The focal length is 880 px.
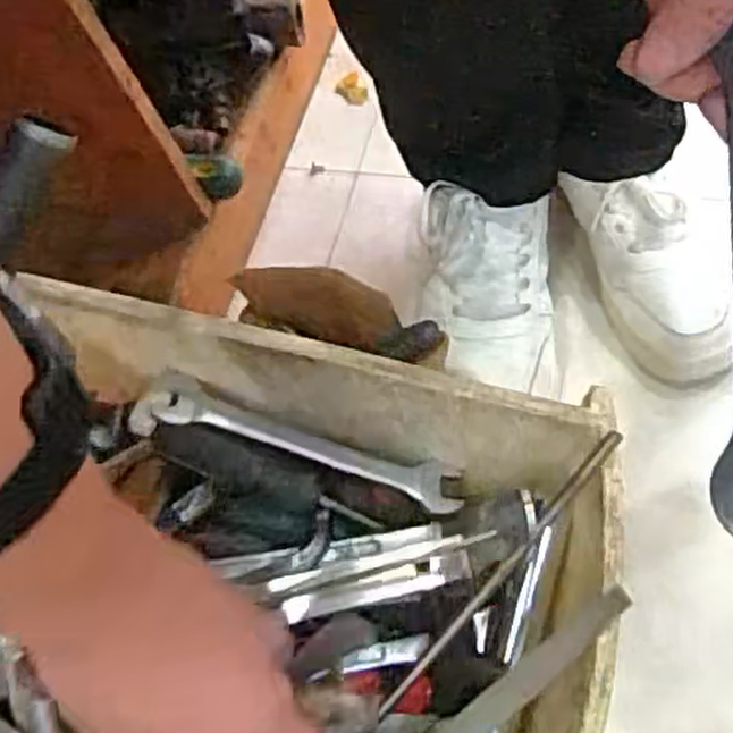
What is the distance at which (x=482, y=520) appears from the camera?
1.674 feet

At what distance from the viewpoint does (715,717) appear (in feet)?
1.764

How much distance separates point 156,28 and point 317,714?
564 mm

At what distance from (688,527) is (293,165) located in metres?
0.475

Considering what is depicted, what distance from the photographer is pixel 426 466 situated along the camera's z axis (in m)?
0.519

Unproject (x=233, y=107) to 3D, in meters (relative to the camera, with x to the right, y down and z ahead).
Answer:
(-0.103, -0.214, 0.737)

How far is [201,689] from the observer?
1.189ft

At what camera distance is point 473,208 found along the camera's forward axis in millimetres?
605

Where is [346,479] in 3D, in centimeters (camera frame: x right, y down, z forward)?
(-0.7, 6.3, 52.7)

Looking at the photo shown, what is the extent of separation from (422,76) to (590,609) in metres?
0.321

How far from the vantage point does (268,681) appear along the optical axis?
1.225 feet

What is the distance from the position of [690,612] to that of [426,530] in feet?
0.643

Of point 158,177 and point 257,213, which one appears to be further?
point 257,213

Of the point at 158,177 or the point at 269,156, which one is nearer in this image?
the point at 158,177

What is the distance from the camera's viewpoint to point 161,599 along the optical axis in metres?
0.359

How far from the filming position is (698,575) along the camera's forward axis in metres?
0.575

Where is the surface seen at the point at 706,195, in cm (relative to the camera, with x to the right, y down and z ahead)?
(24.9, -12.5, 60.4)

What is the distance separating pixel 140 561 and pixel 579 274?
44.7 cm

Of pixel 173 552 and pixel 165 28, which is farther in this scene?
pixel 165 28

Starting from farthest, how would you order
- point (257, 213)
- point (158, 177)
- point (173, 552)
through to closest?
1. point (257, 213)
2. point (158, 177)
3. point (173, 552)

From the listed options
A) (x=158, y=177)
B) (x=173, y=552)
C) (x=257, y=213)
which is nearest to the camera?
(x=173, y=552)

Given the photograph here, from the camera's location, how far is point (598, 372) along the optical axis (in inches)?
25.54

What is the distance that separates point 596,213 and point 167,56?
0.372 meters
